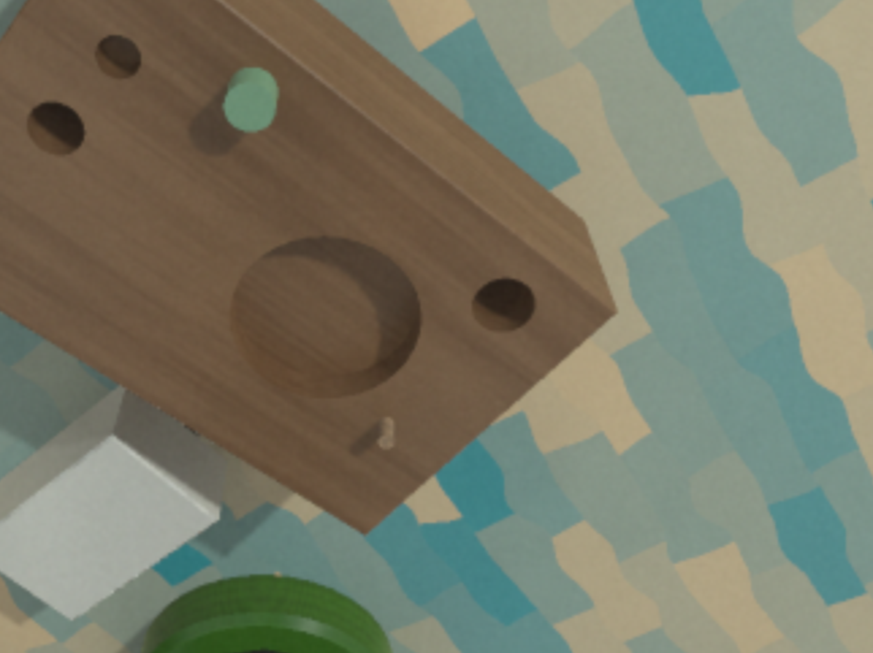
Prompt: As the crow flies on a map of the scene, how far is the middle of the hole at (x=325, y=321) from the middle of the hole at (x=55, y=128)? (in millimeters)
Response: 75

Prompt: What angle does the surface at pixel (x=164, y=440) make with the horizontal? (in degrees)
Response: 90

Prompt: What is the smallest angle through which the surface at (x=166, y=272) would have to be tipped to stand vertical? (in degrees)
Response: 90

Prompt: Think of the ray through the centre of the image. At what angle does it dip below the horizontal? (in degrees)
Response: 57

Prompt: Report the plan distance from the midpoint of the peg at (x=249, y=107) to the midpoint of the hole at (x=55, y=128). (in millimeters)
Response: 43

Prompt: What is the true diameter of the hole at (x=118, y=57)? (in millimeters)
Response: 9

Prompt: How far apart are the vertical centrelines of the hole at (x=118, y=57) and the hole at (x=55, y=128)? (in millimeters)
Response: 22

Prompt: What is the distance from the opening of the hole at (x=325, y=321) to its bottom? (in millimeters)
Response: 10

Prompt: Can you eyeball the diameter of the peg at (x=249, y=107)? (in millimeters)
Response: 10

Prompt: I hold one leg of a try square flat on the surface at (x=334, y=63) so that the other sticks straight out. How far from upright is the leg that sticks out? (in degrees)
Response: 90

